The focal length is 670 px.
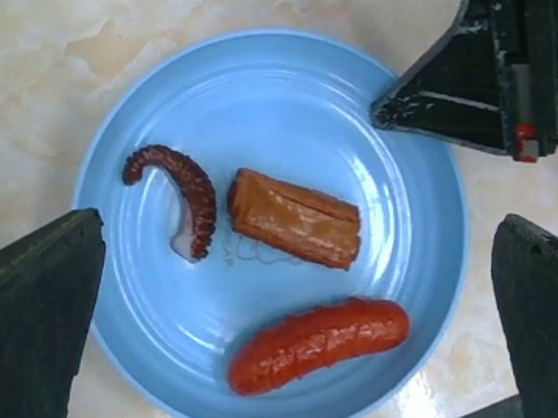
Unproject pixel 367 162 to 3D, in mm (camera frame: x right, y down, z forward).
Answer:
(48, -26, 366)

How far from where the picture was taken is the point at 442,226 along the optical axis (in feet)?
1.17

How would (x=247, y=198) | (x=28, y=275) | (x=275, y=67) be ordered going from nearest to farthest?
(x=28, y=275)
(x=247, y=198)
(x=275, y=67)

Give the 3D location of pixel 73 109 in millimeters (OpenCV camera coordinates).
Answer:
(-108, -52, 350)

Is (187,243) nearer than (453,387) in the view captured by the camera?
Yes

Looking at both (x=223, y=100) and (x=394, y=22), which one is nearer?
(x=223, y=100)

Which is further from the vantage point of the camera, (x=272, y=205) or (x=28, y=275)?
(x=272, y=205)

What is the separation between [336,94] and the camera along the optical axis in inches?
14.19

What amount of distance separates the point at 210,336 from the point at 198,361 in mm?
13

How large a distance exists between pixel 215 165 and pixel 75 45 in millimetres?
101

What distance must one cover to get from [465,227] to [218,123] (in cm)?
13.9

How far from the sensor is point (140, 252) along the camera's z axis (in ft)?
1.10

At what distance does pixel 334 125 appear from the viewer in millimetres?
364

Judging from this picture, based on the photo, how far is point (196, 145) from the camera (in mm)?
345

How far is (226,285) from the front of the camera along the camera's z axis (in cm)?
34.6

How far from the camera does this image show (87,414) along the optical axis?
0.33 metres

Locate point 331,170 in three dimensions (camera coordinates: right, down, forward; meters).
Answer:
(0.029, -0.022, 0.364)

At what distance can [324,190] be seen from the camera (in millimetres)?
363

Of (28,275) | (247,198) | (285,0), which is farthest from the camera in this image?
(285,0)

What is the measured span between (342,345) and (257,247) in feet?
0.22

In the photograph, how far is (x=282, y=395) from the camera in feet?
1.11

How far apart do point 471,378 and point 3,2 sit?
1.067 feet

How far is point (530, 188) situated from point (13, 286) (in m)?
0.36
